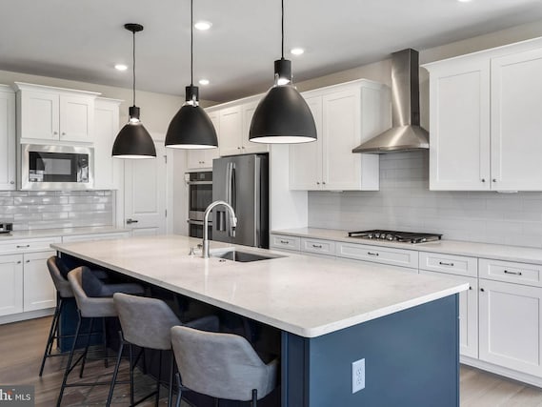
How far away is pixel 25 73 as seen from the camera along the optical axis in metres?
5.08

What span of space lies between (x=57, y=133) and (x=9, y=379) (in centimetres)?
262

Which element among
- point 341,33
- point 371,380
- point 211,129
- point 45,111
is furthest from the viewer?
point 45,111

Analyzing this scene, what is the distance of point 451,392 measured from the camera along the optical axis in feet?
7.28

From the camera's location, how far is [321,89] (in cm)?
468

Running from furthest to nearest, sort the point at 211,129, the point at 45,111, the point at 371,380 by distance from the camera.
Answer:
the point at 45,111 → the point at 211,129 → the point at 371,380

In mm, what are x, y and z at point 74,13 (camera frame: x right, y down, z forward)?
(-1456, -1407, 3379)

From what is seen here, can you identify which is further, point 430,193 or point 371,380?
point 430,193

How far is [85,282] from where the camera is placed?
2850 millimetres

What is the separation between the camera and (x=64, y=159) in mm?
4989

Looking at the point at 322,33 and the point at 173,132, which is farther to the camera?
the point at 322,33

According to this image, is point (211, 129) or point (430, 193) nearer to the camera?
point (211, 129)

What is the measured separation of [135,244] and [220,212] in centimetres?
179

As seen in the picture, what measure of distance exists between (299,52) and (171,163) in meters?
2.70

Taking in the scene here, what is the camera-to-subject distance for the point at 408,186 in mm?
4388

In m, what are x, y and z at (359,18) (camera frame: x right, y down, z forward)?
(0.68, -1.42, 3.49)

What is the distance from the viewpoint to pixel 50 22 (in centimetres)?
355

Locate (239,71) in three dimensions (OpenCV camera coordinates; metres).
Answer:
(-0.35, -1.46, 5.02)

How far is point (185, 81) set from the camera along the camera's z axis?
17.9 feet

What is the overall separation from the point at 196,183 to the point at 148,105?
120 cm

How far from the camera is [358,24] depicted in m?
3.61

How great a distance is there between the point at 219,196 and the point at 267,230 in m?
0.74

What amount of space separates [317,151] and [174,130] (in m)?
2.08
